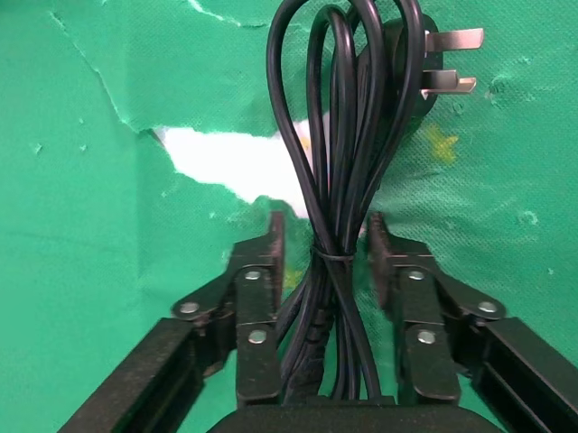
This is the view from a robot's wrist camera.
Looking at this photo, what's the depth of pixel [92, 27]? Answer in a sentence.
I'd estimate 8.1 inches.
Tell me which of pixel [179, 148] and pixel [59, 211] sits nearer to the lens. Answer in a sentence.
It looks like pixel [179, 148] is nearer.
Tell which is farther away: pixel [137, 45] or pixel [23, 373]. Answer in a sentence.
I think pixel [23, 373].
